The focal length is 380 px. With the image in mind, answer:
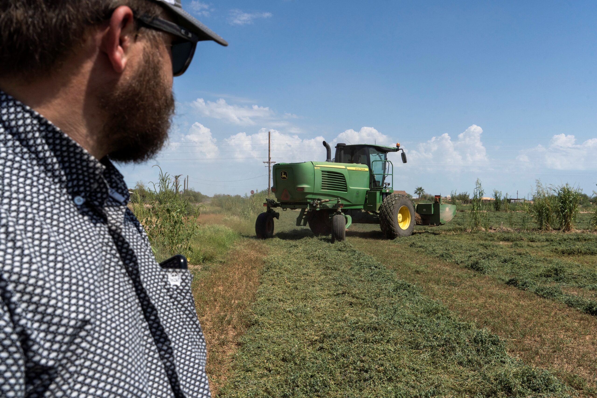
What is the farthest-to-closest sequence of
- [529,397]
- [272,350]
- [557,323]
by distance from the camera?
[557,323] > [272,350] > [529,397]

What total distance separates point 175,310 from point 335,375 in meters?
2.36

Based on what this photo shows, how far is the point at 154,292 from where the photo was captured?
97cm

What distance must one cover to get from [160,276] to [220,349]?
112 inches

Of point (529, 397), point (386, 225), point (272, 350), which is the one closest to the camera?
point (529, 397)

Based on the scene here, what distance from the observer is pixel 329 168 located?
11.2 meters

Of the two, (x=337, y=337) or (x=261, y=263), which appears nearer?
(x=337, y=337)

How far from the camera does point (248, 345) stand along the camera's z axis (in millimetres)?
3602

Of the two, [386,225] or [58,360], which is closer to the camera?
[58,360]

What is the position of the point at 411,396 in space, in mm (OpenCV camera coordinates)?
(807, 1408, 2750)

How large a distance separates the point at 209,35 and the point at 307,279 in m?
5.36

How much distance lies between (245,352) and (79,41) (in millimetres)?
3191

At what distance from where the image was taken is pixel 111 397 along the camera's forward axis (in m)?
0.75

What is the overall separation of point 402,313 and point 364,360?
1226mm

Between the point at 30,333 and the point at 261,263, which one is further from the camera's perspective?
the point at 261,263

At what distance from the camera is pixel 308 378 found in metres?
2.97

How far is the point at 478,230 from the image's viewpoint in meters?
13.4

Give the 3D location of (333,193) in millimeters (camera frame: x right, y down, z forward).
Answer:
(1038, -151, 11312)

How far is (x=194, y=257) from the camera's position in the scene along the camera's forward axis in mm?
7332

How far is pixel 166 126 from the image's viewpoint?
3.39ft

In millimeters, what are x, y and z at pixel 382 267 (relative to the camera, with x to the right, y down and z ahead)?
(1500, 1224, 6848)

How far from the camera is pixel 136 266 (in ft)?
3.02

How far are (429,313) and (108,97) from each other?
4.29 metres
